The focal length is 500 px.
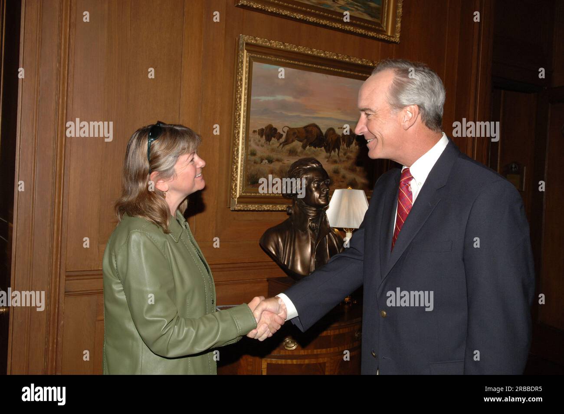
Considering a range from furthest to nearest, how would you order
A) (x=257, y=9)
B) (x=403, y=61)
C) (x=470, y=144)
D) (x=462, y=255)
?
(x=470, y=144), (x=257, y=9), (x=403, y=61), (x=462, y=255)

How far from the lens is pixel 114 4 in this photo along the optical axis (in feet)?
11.3

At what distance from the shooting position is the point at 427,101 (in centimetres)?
237

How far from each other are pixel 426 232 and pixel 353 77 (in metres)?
2.86

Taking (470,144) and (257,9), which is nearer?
(257,9)

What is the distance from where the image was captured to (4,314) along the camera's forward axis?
314cm

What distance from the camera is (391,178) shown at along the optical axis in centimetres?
269

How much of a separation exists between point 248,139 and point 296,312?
1.72m

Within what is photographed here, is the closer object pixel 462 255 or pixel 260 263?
pixel 462 255

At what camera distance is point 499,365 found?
1962mm

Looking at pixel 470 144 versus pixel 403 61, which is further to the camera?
pixel 470 144

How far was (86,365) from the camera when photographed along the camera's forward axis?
11.3ft

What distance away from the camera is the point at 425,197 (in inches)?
87.8

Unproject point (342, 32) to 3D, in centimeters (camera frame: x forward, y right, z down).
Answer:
(464, 57, -162)

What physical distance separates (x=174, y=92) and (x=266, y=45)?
907 mm

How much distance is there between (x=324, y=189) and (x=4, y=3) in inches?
98.4

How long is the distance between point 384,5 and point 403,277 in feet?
11.6

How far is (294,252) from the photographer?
395 centimetres

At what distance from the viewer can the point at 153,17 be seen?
3.64 meters

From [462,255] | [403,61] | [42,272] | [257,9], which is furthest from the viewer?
[257,9]

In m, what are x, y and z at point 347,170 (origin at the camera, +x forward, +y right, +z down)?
(4.74, 0.62, -0.35)

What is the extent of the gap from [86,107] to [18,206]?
785 mm

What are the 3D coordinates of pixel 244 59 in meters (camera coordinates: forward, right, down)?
(4.02, -0.31, -1.18)
